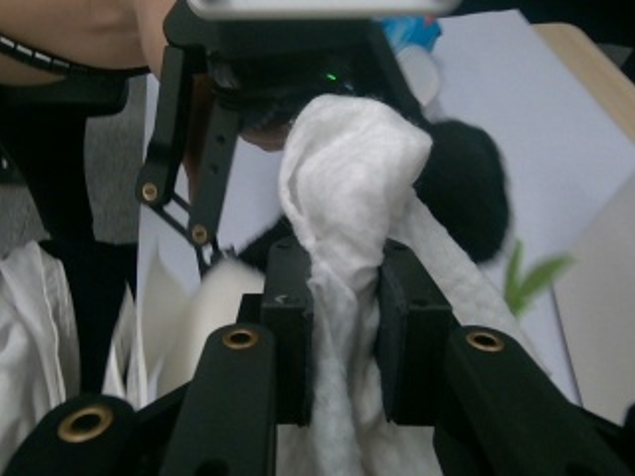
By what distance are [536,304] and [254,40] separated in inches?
12.12

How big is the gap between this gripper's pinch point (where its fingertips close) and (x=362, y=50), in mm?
88

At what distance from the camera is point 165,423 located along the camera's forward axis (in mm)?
62

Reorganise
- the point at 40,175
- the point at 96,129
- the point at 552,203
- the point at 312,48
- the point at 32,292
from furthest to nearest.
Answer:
the point at 96,129
the point at 40,175
the point at 552,203
the point at 32,292
the point at 312,48

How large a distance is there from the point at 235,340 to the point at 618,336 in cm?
28.1

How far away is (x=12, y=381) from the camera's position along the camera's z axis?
30.1 cm

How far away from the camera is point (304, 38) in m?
0.150

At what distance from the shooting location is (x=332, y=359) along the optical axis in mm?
83

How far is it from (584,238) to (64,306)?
1.398 feet

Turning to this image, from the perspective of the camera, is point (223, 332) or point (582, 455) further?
point (223, 332)

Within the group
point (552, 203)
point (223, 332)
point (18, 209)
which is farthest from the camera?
point (18, 209)

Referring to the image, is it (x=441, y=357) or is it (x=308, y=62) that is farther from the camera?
(x=308, y=62)

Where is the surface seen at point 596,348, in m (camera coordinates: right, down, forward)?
(0.181, 0.072, 0.289)

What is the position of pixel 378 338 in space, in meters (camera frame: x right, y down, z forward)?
(0.013, 0.021, 0.092)

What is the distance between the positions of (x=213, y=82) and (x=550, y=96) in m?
0.481

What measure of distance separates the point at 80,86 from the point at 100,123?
1.173 m

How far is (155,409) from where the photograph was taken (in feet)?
0.205

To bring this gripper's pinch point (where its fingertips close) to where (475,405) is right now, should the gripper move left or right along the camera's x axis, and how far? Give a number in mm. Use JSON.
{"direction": "right", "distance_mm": 19}

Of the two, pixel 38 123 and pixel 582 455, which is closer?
pixel 582 455

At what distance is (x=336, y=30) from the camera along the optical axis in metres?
0.154

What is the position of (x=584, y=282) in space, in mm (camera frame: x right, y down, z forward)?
(184, 31, 307)

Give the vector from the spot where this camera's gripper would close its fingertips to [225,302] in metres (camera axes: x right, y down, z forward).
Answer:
(-0.031, 0.014, 0.020)

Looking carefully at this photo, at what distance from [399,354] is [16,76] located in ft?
1.166

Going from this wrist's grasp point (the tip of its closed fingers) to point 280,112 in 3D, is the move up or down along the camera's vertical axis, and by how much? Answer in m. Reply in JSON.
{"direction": "up", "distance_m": 0.054}

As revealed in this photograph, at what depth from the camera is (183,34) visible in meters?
0.142

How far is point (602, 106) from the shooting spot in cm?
51.2

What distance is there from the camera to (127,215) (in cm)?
123.4
